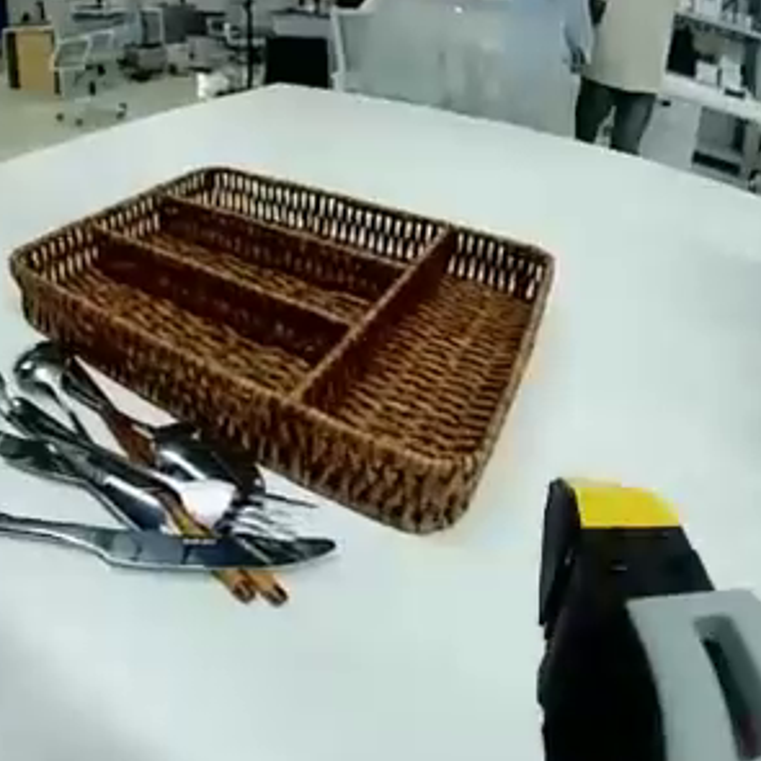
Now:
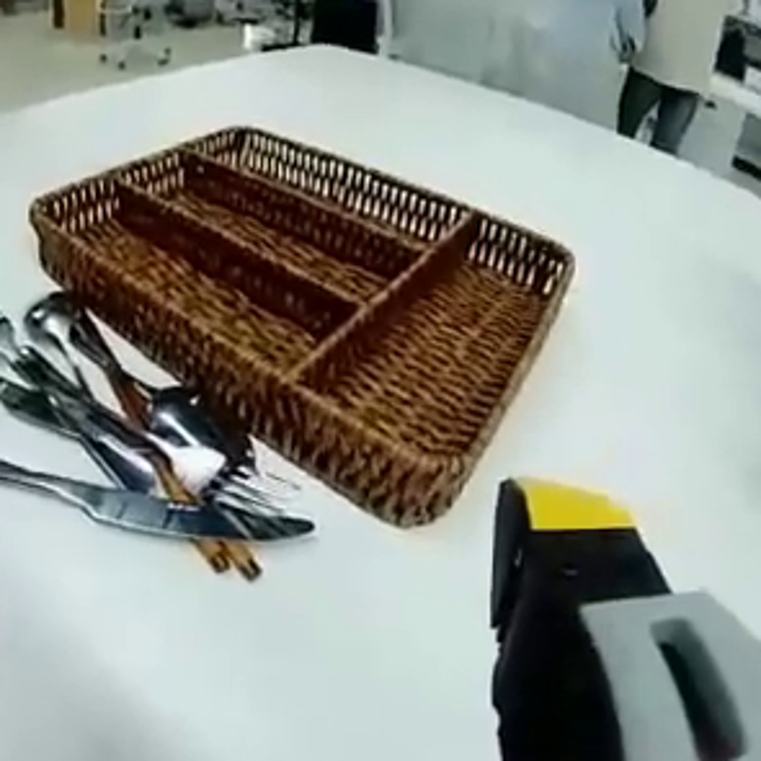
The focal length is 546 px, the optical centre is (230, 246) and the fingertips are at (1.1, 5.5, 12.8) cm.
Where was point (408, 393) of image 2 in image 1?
[408, 406]
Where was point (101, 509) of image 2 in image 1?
[115, 552]
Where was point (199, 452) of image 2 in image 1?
[208, 485]
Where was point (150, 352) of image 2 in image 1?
[145, 392]
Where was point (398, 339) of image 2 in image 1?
[390, 356]
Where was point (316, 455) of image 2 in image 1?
[325, 475]
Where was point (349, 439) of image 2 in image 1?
[358, 454]
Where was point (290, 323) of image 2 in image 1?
[281, 352]
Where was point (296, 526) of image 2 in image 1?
[315, 547]
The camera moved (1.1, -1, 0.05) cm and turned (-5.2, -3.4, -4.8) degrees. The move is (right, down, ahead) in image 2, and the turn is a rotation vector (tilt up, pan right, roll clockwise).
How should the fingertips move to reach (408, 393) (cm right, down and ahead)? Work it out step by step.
Same point in image 1: (408, 406)
Lens distortion: too large to triangulate
Estimated depth ≈ 31.3 cm
Right of the camera ≈ 10.9 cm
Down from the camera ≈ 9.0 cm
From the fingertips = (right, down, depth) − fingertips = (10.9, 9.0, 31.3) − (1.1, 5.5, 12.8) = (9.8, 3.5, 18.5) cm
Between the fingers? no
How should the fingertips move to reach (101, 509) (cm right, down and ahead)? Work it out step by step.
Same point in image 1: (115, 552)
Lens distortion: too large to triangulate
Estimated depth ≈ 24.6 cm
Right of the camera ≈ -6.5 cm
Down from the camera ≈ 13.2 cm
From the fingertips = (right, down, depth) − fingertips = (-6.5, 13.2, 24.6) − (1.1, 5.5, 12.8) = (-7.6, 7.7, 11.8) cm
Between the fingers? no
